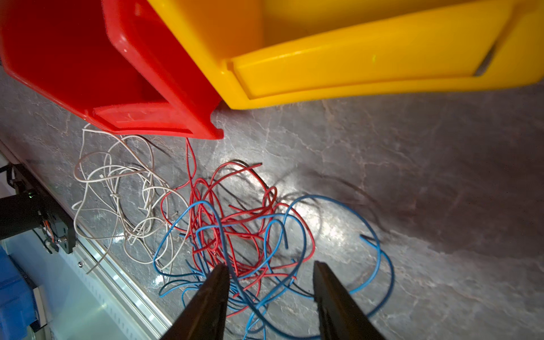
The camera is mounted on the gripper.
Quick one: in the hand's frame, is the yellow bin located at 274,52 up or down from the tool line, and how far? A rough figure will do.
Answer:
Move 0.09 m up.
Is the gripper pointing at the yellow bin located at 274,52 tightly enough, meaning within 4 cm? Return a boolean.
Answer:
false
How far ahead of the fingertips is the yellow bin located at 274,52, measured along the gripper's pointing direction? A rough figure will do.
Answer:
0.03 m along the approach axis.
